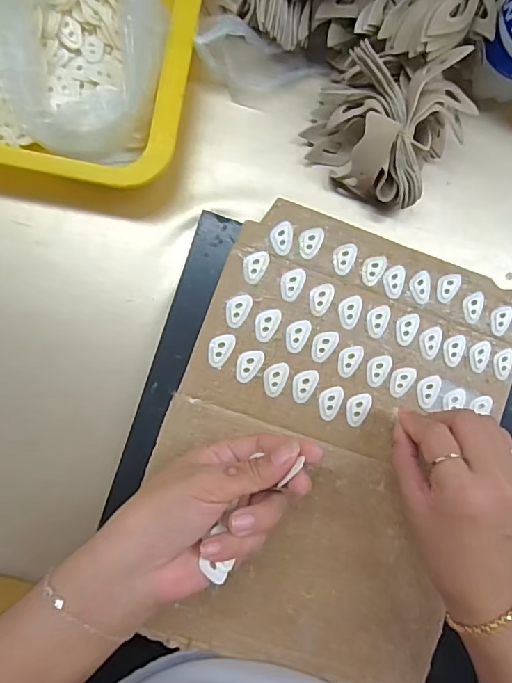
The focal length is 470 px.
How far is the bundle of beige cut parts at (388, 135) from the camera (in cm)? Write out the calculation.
Endpoints: (469, 44), (362, 200)
True size ≈ 14.7 cm
Size in pixels = √((469 - 362)² + (200 - 44)²) = 189 px
Distance from the camera = focal length × true size / size in pixels = 470 × 14.7 / 189 = 36.6 cm
